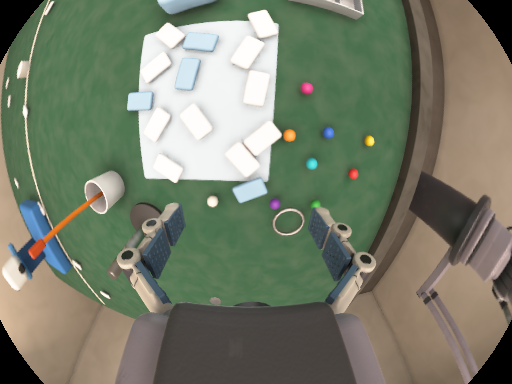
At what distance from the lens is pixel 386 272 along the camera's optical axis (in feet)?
5.159

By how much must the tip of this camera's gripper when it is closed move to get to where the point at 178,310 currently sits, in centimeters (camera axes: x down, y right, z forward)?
(0.0, -0.7, -11.5)

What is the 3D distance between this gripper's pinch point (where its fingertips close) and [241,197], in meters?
0.131

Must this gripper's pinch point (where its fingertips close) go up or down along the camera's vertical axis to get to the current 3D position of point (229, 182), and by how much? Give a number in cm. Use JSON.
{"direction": "up", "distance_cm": 3.5}

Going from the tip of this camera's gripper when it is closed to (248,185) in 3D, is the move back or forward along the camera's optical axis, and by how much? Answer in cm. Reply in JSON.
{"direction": "forward", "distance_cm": 12.0}

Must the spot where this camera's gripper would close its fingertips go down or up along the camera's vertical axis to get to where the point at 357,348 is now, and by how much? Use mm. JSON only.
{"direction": "down", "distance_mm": 24}

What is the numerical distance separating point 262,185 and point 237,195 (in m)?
0.042

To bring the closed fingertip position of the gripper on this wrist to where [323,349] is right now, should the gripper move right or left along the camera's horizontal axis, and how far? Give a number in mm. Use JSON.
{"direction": "right", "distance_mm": 18}

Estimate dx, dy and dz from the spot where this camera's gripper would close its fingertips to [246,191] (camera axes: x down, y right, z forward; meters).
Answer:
(-0.021, -0.007, 0.125)

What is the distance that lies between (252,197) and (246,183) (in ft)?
0.082

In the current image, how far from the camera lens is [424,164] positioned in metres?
1.003

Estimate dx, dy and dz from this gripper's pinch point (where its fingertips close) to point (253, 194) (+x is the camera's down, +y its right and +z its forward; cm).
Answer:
(-1.7, 0.3, 12.8)

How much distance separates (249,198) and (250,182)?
0.089 ft

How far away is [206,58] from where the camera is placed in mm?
185

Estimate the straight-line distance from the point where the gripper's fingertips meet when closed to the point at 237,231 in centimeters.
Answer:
17.9

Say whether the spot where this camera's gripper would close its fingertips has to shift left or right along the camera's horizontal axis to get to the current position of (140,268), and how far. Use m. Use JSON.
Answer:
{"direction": "left", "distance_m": 0.051}

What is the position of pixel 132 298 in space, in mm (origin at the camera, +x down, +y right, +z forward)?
(405, -470, 448)

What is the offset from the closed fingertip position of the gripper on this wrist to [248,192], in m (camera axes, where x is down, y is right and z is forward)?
(-0.020, -0.004, 0.126)

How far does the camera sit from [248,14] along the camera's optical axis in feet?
0.492

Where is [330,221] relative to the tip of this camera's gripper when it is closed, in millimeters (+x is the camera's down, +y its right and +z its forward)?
(1, 61, -23)
